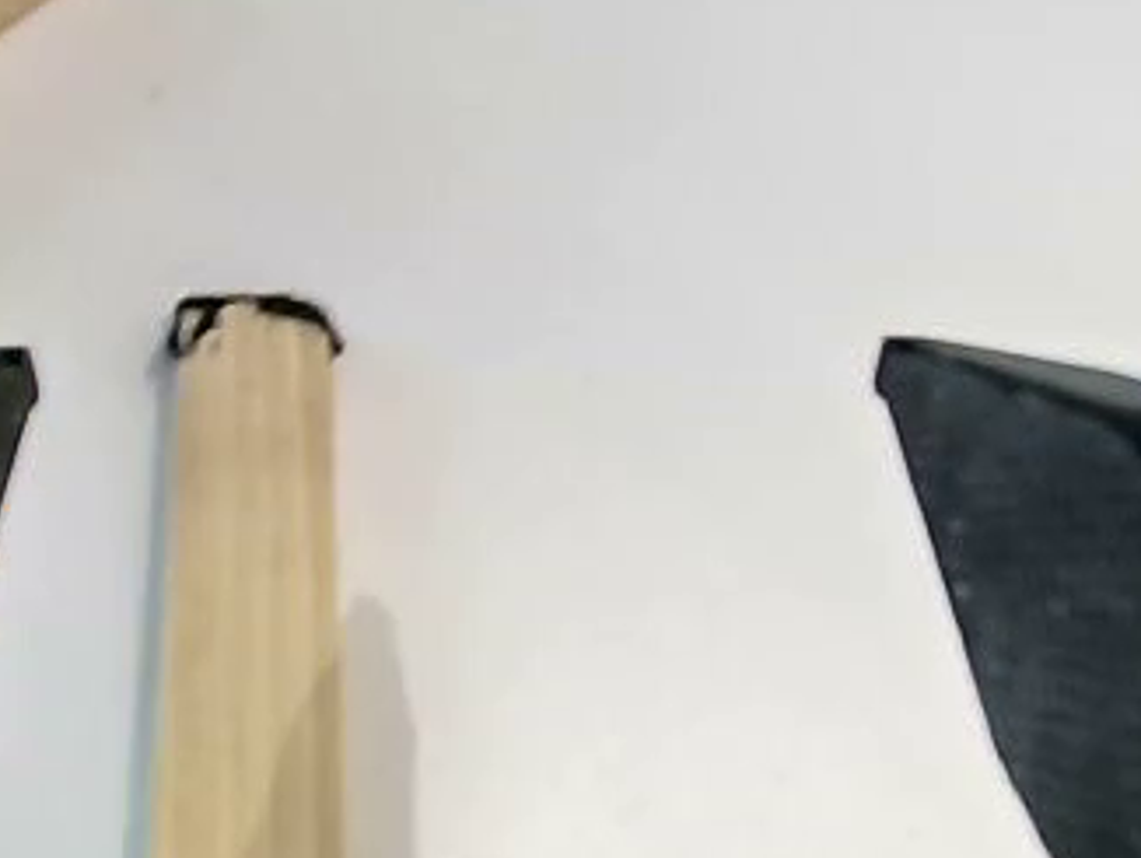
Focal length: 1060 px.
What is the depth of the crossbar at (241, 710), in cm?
13.8
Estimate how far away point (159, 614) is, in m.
0.152
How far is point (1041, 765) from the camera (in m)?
0.075
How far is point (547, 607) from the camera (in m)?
0.165
